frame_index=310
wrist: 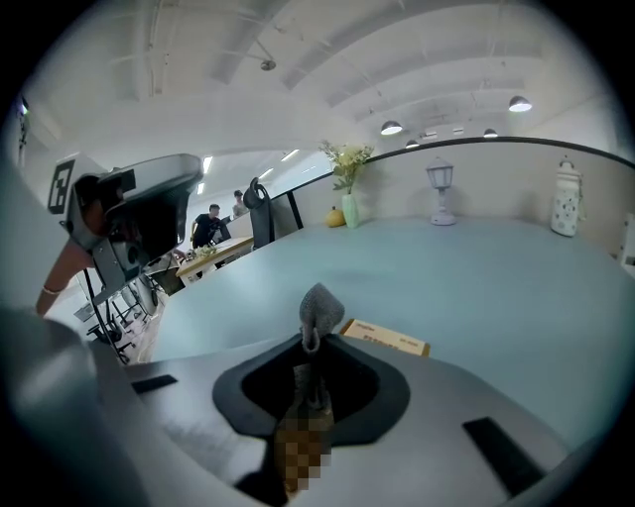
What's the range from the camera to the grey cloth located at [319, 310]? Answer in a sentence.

The distance from the camera to the grey cloth located at [319, 310] is 10.3 cm.

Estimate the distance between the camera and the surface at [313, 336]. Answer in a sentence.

The surface at [313, 336] is at a depth of 9.5 cm.

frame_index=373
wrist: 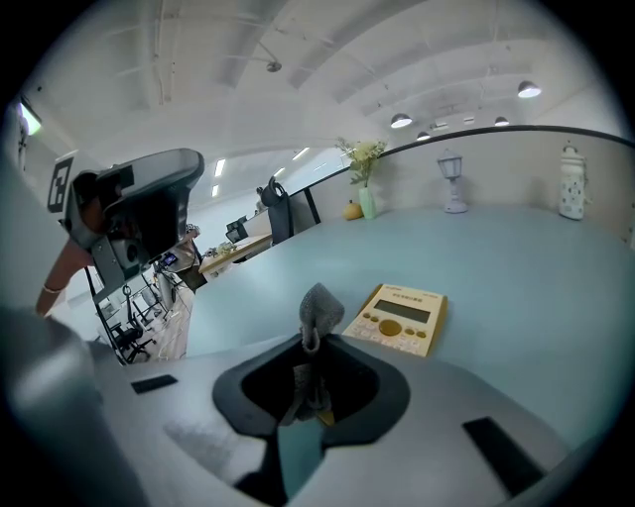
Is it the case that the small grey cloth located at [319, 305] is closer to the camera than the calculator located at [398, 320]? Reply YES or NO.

YES

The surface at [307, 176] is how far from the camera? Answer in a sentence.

Along the camera's viewing axis, the surface at [307, 176] is 499.8 cm out.

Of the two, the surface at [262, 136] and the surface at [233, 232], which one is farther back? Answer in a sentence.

Of the surface at [262, 136] and the surface at [233, 232], the more distant from the viewpoint is the surface at [233, 232].

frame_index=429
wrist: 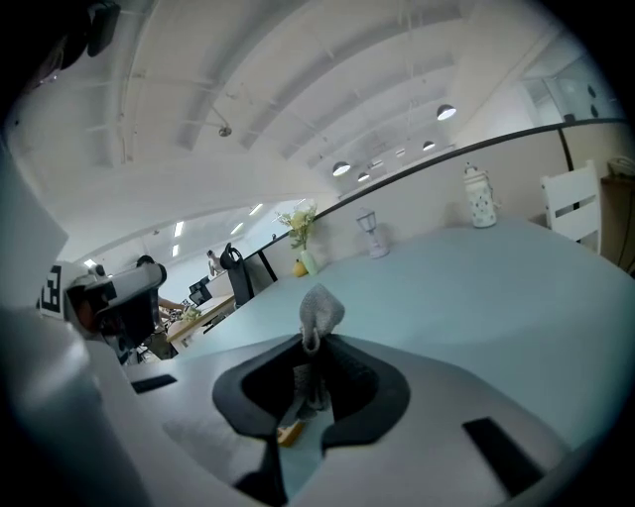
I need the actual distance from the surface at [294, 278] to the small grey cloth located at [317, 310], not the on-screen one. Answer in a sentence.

From the surface at [294, 278] to the small grey cloth located at [317, 310] it is 73.1 cm.

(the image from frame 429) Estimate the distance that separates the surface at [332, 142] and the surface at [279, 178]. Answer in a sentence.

The actual distance between the surface at [332, 142] and the surface at [279, 178] is close to 207.4 cm.

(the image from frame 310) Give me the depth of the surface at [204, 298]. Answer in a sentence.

From the lens, the surface at [204, 298] is about 33.4 cm away.

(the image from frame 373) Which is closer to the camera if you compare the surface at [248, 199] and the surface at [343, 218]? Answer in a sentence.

Looking at the surface at [248, 199] and the surface at [343, 218], what sits nearer the lens is the surface at [343, 218].

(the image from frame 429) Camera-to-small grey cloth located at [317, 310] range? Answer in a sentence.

The distance between the lens and the small grey cloth located at [317, 310] is 10.4 cm.

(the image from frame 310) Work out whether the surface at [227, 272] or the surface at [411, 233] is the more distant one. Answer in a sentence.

Between the surface at [227, 272] and the surface at [411, 233], the more distant from the lens is the surface at [227, 272].

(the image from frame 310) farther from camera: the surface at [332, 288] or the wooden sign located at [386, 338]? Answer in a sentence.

Of the two, the surface at [332, 288] and the wooden sign located at [386, 338], the farther is the surface at [332, 288].

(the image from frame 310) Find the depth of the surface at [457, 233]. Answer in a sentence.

The estimated depth of the surface at [457, 233] from the camera is 28.0 cm.

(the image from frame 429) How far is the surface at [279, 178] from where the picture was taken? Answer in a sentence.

The camera is separated from the surface at [279, 178] by 373.3 cm.

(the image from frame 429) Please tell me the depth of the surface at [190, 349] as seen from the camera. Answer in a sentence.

Relative to the camera, the surface at [190, 349] sits at a depth of 45.4 cm.

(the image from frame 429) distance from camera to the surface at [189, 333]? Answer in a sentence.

Looking through the camera, the surface at [189, 333] is about 93.2 cm away.

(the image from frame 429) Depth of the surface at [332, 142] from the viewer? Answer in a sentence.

The camera sees the surface at [332, 142] at a depth of 397.0 cm.

